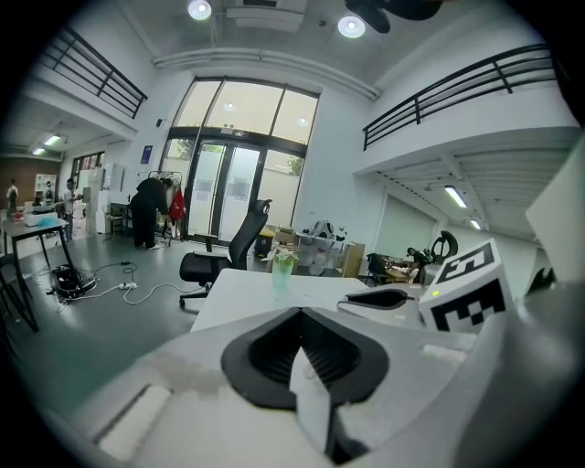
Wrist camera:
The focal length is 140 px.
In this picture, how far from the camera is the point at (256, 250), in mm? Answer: Approximately 2940 mm.
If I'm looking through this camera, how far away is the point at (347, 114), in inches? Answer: It's roughly 103.4 in from the lens.
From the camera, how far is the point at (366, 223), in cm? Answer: 327.3 cm or so.
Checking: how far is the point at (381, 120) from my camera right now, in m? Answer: Depth: 2.203 m.
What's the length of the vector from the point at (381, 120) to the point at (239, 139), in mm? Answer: Roughly 3237 mm.
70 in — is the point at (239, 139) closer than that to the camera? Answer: no
